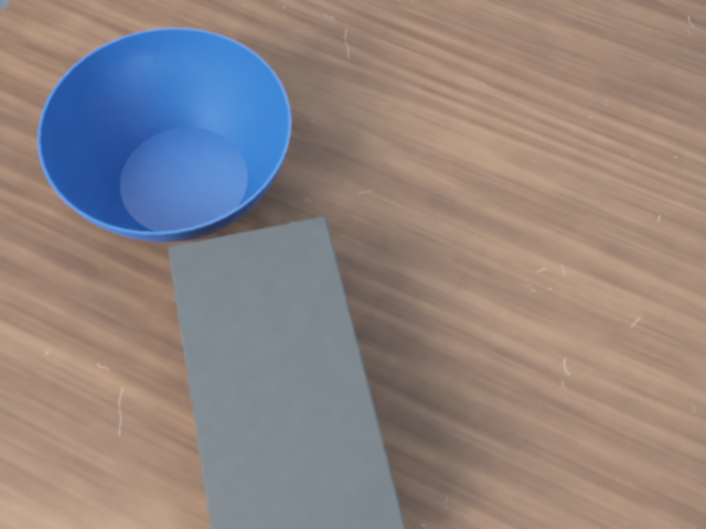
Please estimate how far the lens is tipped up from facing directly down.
25°
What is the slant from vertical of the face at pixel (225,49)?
14°
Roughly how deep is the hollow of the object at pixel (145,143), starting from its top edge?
4.7 cm
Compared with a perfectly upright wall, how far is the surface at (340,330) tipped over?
90°
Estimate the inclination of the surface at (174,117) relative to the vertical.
34°
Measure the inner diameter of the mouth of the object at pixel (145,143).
11.1 cm
